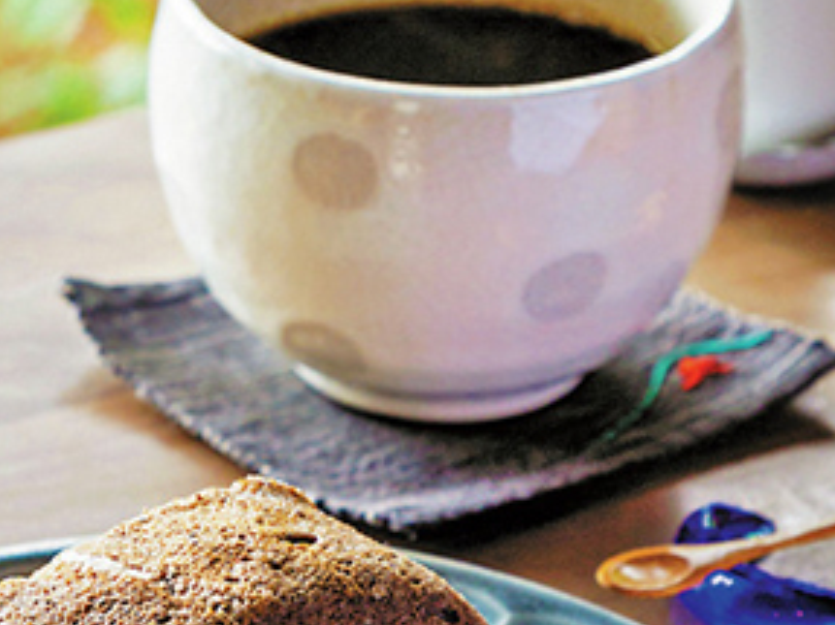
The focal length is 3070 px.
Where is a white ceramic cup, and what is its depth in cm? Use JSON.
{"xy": [446, 172], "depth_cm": 48.4}
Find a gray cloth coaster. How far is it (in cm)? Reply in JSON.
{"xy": [434, 454], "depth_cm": 51.6}
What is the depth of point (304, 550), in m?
0.410
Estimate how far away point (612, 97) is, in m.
0.484
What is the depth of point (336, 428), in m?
0.523
